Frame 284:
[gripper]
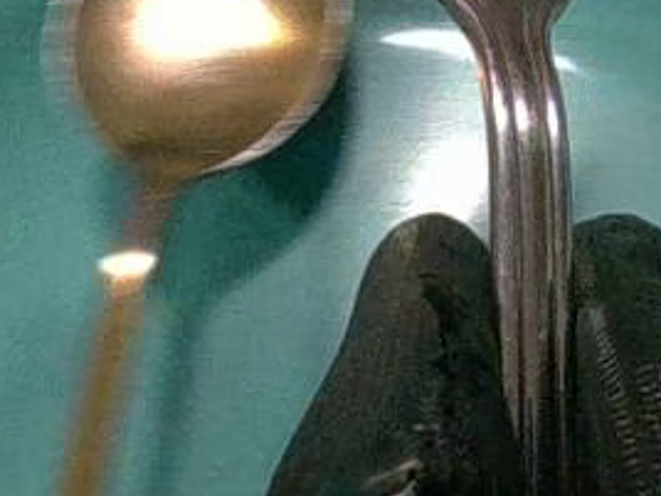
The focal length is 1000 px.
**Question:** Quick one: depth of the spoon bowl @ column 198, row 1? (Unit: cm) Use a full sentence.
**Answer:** The camera is separated from the spoon bowl @ column 198, row 1 by 13.2 centimeters.

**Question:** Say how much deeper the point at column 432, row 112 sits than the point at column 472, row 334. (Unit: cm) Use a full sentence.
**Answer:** The point at column 432, row 112 is more remote from the camera than the point at column 472, row 334 by 5.9 centimeters.

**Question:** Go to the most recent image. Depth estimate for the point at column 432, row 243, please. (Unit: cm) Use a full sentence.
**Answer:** The camera sees the point at column 432, row 243 at a depth of 8.9 centimeters.

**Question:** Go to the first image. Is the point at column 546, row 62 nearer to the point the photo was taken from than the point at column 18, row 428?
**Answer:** Yes

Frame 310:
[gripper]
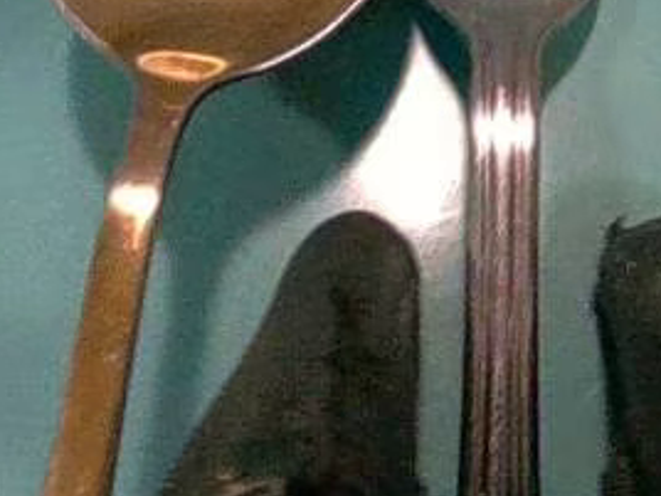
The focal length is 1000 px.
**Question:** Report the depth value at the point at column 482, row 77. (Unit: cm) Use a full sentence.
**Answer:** The camera sees the point at column 482, row 77 at a depth of 10.2 centimeters.

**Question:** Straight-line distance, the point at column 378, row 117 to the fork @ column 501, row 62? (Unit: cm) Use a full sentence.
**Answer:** The point at column 378, row 117 and the fork @ column 501, row 62 sit about 1.5 centimeters from each other.

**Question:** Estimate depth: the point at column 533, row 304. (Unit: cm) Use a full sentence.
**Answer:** The z-distance from the camera to the point at column 533, row 304 is 9.6 centimeters.

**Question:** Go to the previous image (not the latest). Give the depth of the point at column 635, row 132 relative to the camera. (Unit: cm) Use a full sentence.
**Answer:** The depth of the point at column 635, row 132 is 13.4 centimeters.

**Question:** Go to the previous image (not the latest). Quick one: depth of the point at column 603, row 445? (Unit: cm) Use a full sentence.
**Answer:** The depth of the point at column 603, row 445 is 6.9 centimeters.

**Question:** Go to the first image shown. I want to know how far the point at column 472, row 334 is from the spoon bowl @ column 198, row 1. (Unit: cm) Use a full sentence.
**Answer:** The point at column 472, row 334 and the spoon bowl @ column 198, row 1 sit about 7.3 centimeters from each other.

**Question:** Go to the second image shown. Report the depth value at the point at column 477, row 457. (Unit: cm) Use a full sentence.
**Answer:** From the lens, the point at column 477, row 457 is about 9.1 centimeters away.

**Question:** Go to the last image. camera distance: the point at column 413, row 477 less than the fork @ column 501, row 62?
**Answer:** Yes

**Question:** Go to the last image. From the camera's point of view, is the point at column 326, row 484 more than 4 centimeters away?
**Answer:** Yes

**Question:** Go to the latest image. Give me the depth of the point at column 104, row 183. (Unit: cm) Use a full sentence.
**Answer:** The distance from the camera to the point at column 104, row 183 is 10.9 centimeters.

